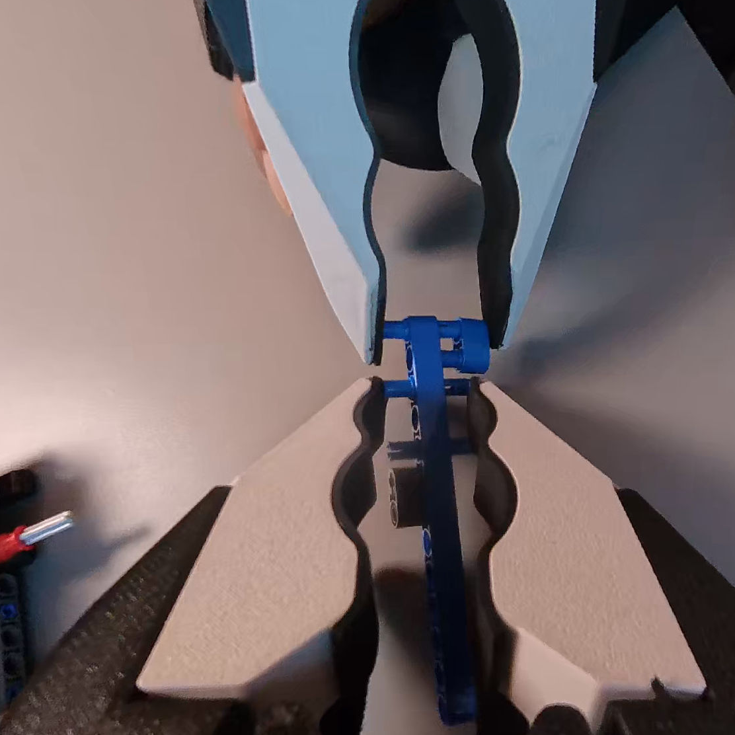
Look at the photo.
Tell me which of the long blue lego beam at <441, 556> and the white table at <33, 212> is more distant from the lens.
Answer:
The white table lies farther out.
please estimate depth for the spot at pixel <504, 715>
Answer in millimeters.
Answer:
I'd estimate 119 mm.
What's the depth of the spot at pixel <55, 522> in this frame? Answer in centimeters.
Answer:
Close to 16.1 cm.
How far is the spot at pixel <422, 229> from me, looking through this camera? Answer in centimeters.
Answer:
Depth: 18.2 cm.
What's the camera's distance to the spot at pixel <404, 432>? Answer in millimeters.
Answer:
About 156 mm from the camera.
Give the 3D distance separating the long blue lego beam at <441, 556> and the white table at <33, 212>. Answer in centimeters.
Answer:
21.8 cm
